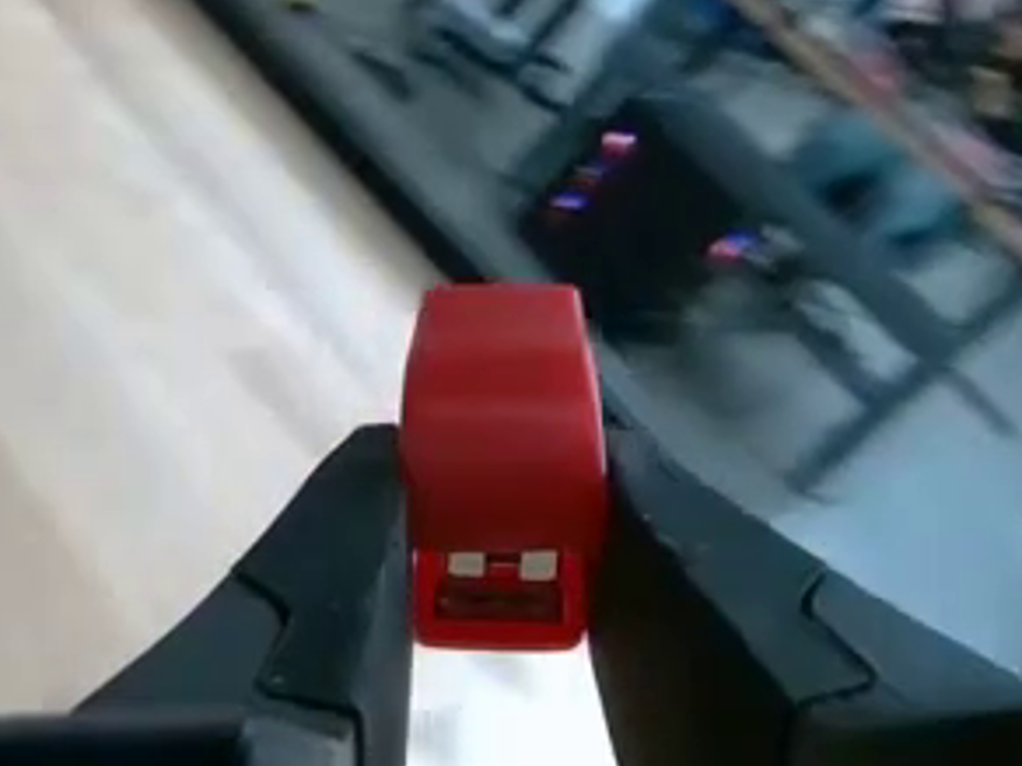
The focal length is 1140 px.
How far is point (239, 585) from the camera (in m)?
0.07
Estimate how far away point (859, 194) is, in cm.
317.9
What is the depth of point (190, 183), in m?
0.40
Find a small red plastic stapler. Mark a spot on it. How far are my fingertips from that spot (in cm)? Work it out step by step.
Where the fingertips would meet: at (511, 468), depth ≈ 10.9 cm
Small red plastic stapler: at (505, 470), depth ≈ 9.5 cm
Forward = object depth - fingertip depth = 9.5 - 10.9 = -1.4 cm
Right of the fingertips ≈ -0.2 cm
Down from the fingertips ≈ -0.2 cm
Total distance = √(forward² + right² + down²) = √((-1.4)² + (-0.2)² + (-0.2)²) = 1.4 cm
